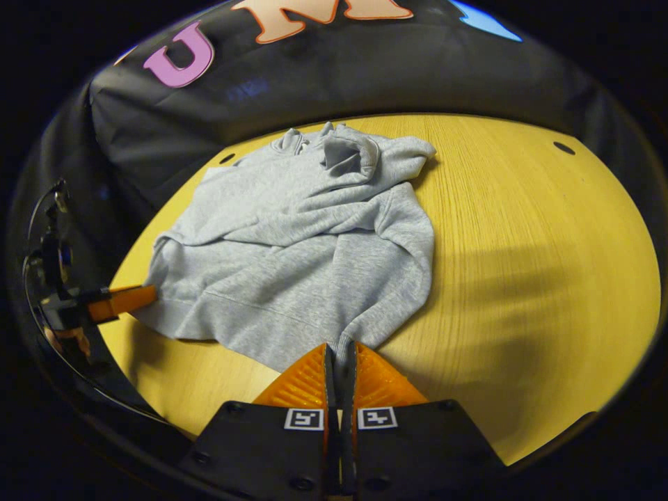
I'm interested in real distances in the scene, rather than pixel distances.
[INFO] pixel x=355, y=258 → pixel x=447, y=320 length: 9.3 cm
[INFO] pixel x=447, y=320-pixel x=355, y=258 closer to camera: pixel x=447, y=320
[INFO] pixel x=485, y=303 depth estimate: 14.3 cm
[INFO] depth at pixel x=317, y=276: 19.4 cm
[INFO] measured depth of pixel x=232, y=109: 45.8 cm
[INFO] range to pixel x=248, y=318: 18.2 cm
